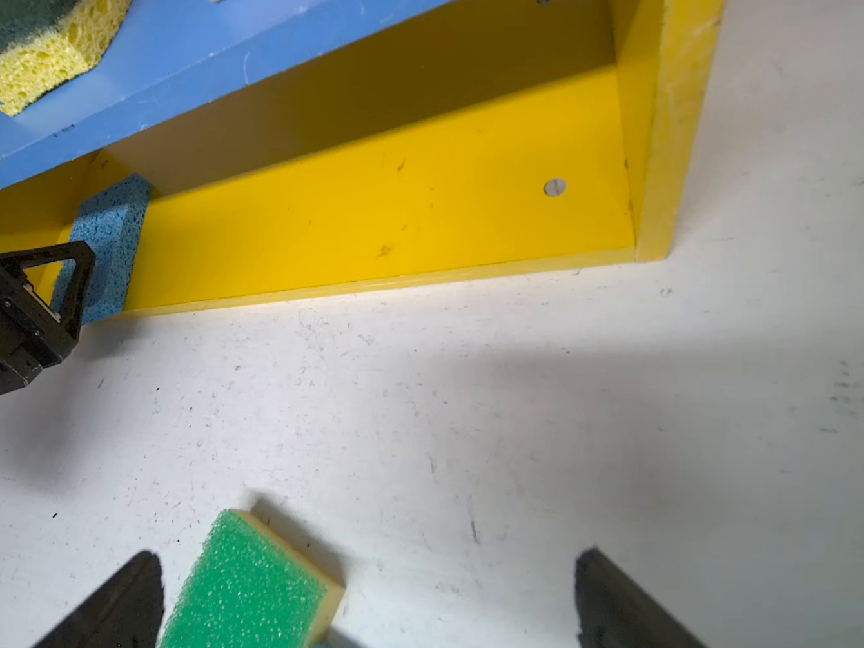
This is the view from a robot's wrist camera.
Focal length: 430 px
> Suppose the light blue foam sponge seen at (115,210) is dragged straight away from the bright green foam sponge seen at (256,602). Which way does it move in the camera's view, left or right?
[a] left [b] right
a
> In photo terms, if a rope tied to the light blue foam sponge seen at (115,210) is pulled leftwards, does the light blue foam sponge seen at (115,210) move toward the centre or away from the centre?
[a] away from the centre [b] toward the centre
a
> Subtracting the camera distance of the bright green foam sponge seen at (256,602) from that of the light blue foam sponge seen at (115,210), is the result positive or negative?
[a] negative [b] positive
b
> For the quickest grab of the bright green foam sponge seen at (256,602), should the gripper parked at the right or left edge of the picture be used?
[a] right [b] left
b
